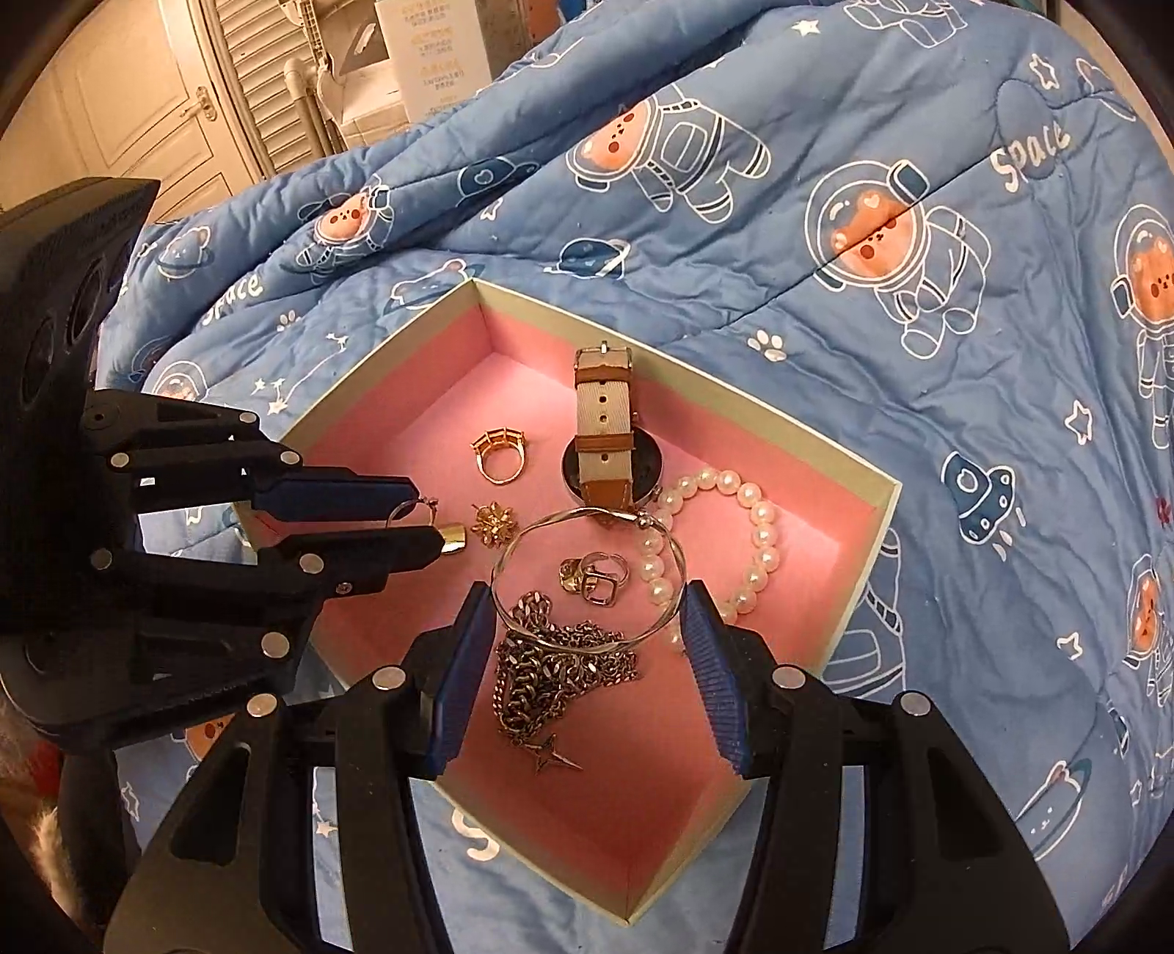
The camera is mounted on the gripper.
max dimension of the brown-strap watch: 2.2 inches
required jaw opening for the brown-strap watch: 0.7 inches
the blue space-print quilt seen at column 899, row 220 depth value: 6.0 inches
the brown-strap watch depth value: 5.3 inches
